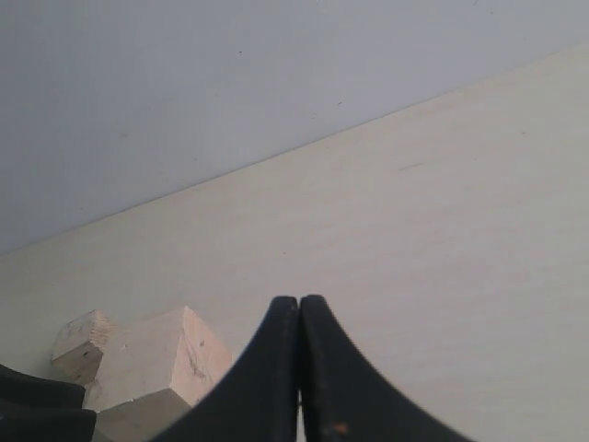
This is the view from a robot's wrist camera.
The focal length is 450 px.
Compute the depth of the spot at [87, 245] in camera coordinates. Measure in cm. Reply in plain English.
It's 75.0 centimetres away.

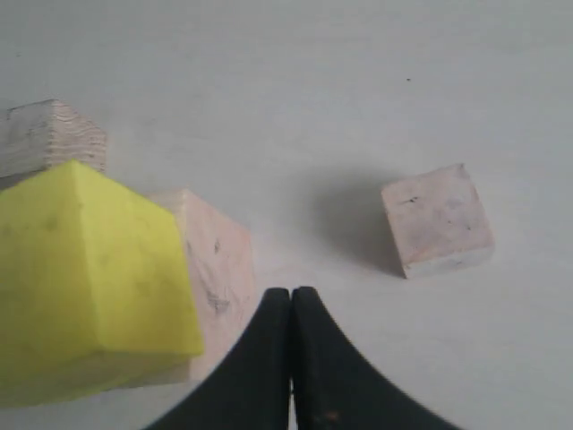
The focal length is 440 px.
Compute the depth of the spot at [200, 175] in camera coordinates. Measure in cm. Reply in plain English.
It's 29.2 centimetres away.

